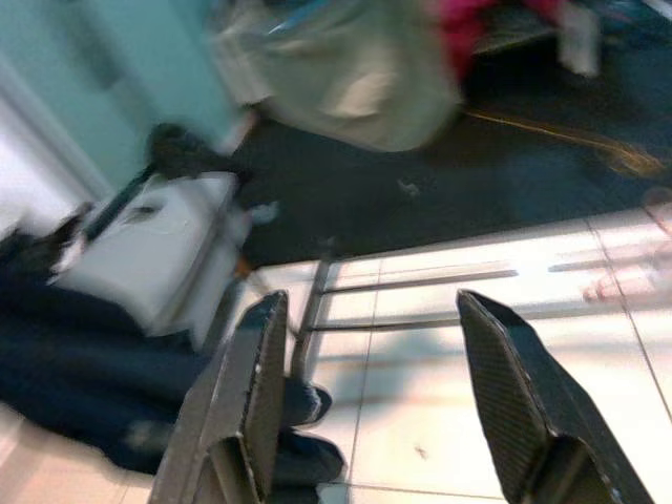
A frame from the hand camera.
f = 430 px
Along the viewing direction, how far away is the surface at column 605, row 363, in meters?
0.741m from the camera.
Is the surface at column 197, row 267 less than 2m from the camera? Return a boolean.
true
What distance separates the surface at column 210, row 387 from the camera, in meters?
Roughly 0.077m from the viewpoint.
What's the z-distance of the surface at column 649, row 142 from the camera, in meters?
1.033m, roughly.
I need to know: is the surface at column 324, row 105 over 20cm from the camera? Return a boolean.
true
